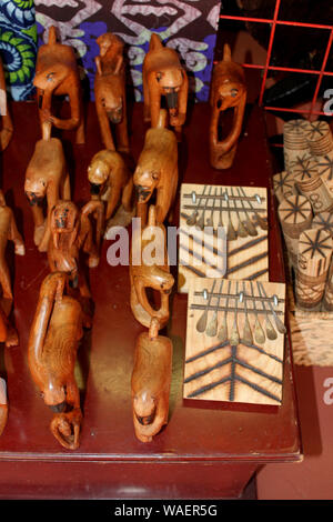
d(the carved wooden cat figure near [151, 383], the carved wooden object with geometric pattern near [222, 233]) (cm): 24.4
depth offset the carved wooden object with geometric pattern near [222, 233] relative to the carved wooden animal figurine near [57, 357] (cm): 18.1
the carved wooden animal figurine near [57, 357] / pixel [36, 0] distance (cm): 48.0
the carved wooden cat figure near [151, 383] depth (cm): 86.1
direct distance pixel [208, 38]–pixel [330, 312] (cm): 38.2
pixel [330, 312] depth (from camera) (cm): 108.5
